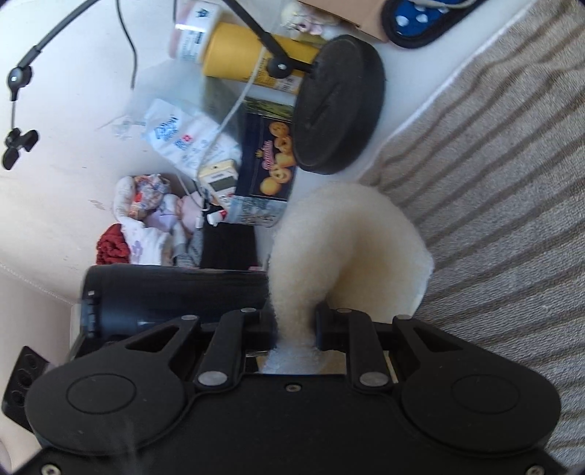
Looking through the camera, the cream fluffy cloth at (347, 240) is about 12 centimetres away.
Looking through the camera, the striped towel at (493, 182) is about 12 centimetres away.
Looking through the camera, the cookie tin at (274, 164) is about 37 centimetres away.
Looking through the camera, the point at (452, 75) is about 14 centimetres away.
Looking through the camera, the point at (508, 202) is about 11 centimetres away.
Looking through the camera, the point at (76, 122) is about 43 centimetres away.
